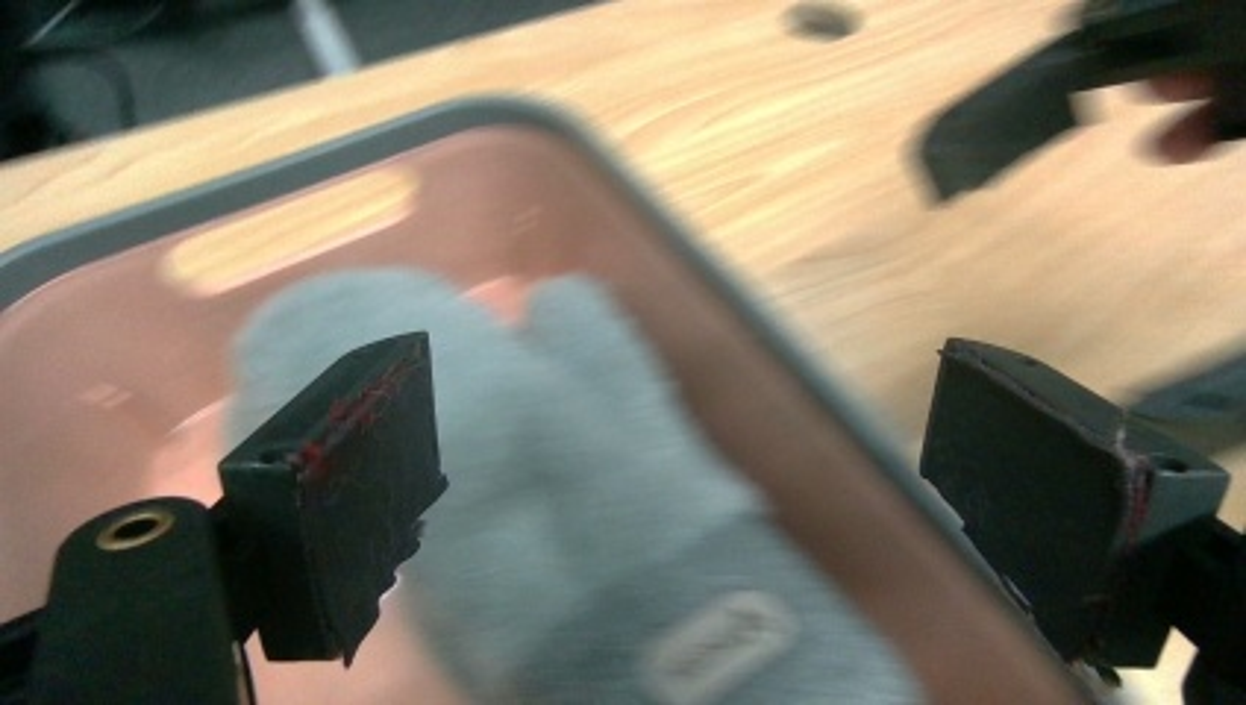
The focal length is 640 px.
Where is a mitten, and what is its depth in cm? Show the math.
Location: (589, 515)
Endpoints: (438, 656), (683, 415)
Apparent size = sqrt((683 - 438)^2 + (656 - 415)^2) = 344 px
True size: about 9.6 cm
Depth = focal length * true size / apparent size = 640 * 9.6 / 344 = 17.9 cm
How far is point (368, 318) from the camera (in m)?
0.209
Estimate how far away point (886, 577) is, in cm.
17.0
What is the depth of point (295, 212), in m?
0.313
